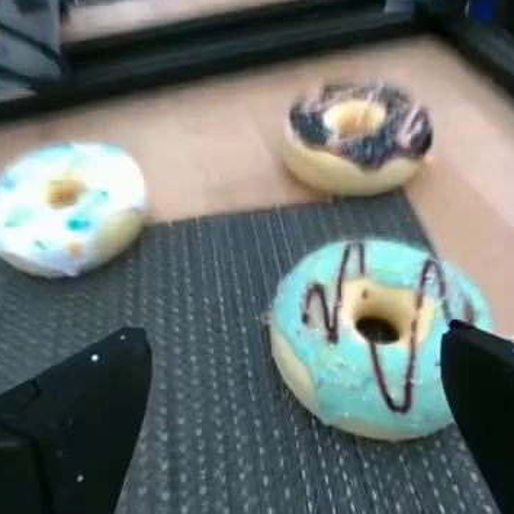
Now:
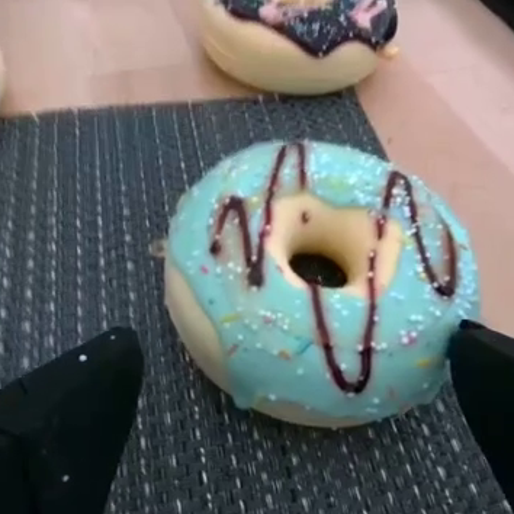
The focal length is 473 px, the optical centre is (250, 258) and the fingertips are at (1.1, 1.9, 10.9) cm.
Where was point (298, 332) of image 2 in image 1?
[362, 373]
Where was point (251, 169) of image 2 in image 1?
[326, 263]
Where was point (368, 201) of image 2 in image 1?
[408, 282]
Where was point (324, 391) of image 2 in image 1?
[380, 412]
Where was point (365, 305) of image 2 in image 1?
[407, 354]
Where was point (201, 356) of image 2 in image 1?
[298, 390]
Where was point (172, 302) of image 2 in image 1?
[277, 355]
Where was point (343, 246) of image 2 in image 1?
[393, 313]
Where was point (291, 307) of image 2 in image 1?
[356, 356]
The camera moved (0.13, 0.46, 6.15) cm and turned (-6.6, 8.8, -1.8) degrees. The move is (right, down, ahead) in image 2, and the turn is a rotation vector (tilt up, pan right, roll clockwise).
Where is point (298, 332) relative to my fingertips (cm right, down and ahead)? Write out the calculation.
Same point in image 1: (362, 373)
Lens distortion: small
Corrected for the turn = (362, 373) rotated by (6.6, -8.8, 1.8) degrees = (283, 317)
Shift in x = 283 - 298 = -15 px
Pixels from centre = 283 - 250 = 33 px
Depth = (focal length × move right - pixels from centre × move ahead) / shift = (473 × 0.13 - 33 × 6.15) / (-15) = (61.49 - 202.95) / (-15) = -141.46 / (-15) = 9.4 cm
Right of the camera = (x - centre x) × depth / focal length = (298 - 250) × 9.4 / 473 = 1.0 cm
Down from the camera = (y - centre y) × depth / focal length = (332 - 258) × 9.4 / 473 = 1.5 cm
From the fingertips = (right, down, depth) - fingertips = (1.0, 1.5, 9.4) - (1.1, 1.9, 10.9) = (-0.1, -0.4, -1.5) cm
Between the fingers? yes
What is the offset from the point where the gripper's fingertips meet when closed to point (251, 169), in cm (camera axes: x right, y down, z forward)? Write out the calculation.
Same point in image 1: (326, 263)
Lens distortion: small
Corrected for the turn = (326, 263) rotated by (6.6, -8.8, 1.8) degrees = (254, 210)
Shift in y = 210 - 169 = 41 px
Pixels from centre = 210 - 258 = -48 px
Depth = (focal length × move down - pixels from centre × move ahead) / shift = (473 × 0.46 - (-48) × 6.15) / 41 = (217.58 - (-295.2)) / 41 = 512.78 / 41 = 12.5 cm
Right of the camera = (x - centre x) × depth / focal length = (251 - 250) × 12.5 / 473 = 0.0 cm
Down from the camera = (y - centre y) × depth / focal length = (169 - 258) × 12.5 / 473 = -2.4 cm
From the fingertips = (right, down, depth) - fingertips = (0.0, -2.4, 12.5) - (1.1, 1.9, 10.9) = (-1.1, -4.3, 1.6) cm
Between the fingers? no
